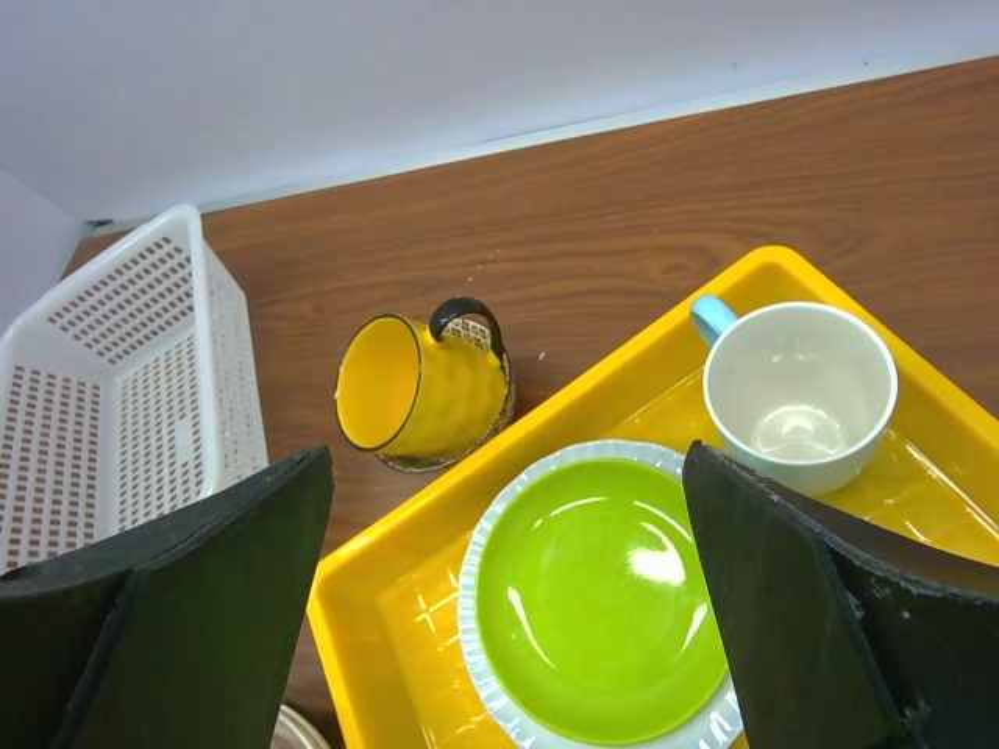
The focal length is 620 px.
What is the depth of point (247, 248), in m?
0.69
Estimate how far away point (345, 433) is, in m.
0.40
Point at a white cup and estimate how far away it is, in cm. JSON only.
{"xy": [799, 395], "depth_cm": 35.1}
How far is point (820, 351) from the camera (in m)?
0.30
